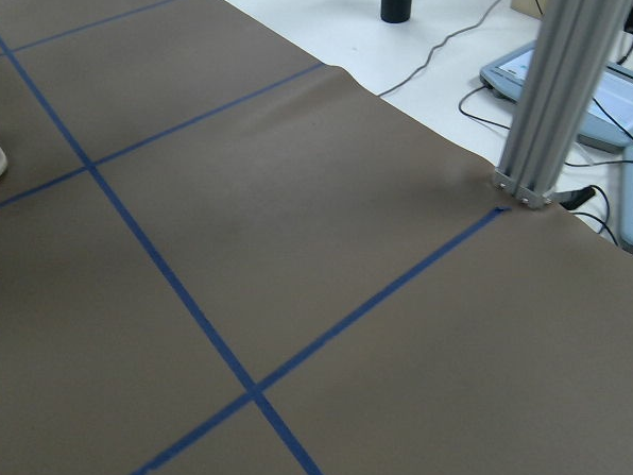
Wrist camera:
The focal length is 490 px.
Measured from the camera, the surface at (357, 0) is 1.191 metres away.
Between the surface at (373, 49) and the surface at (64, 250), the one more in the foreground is the surface at (64, 250).
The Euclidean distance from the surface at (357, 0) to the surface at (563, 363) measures 1.028 metres.
